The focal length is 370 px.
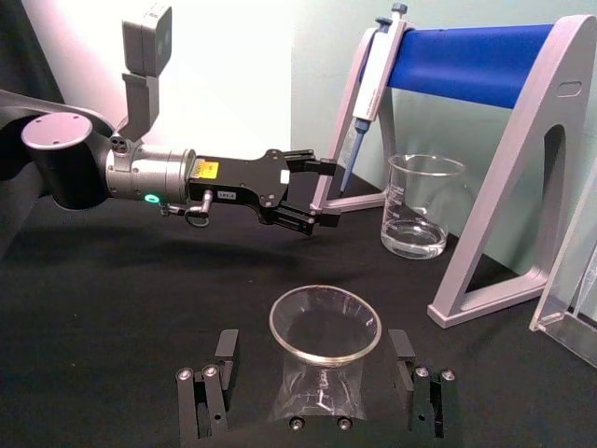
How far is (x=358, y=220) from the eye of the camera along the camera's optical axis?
57.8cm

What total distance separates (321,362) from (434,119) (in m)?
0.50

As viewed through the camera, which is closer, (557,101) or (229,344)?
(229,344)

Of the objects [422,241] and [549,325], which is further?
[422,241]

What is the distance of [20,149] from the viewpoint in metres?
0.36

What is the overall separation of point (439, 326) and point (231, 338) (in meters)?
0.27

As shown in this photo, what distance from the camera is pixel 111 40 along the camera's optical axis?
0.82 metres

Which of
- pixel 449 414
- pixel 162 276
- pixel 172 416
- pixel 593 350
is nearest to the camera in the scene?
pixel 449 414

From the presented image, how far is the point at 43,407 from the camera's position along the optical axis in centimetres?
27.3

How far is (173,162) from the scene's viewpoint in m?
0.35

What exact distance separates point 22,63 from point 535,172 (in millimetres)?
783

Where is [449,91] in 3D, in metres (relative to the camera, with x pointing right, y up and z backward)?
(0.158, 0.138, -0.377)

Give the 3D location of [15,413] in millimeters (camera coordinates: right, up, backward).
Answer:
(-207, -140, -269)

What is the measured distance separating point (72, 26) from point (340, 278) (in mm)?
806

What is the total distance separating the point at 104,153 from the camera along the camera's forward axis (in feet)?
1.12

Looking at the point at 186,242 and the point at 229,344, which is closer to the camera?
the point at 229,344

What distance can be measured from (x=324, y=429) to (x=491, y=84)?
34.5cm

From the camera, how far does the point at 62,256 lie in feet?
1.52

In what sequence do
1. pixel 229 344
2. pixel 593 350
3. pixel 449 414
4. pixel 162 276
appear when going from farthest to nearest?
pixel 162 276, pixel 593 350, pixel 229 344, pixel 449 414

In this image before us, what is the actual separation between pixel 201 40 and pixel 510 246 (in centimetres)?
80.7

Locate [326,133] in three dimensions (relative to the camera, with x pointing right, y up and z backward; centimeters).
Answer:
(7.1, 21.4, -87.1)

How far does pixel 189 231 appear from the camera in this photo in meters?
0.53

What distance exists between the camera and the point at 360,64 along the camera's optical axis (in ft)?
1.57
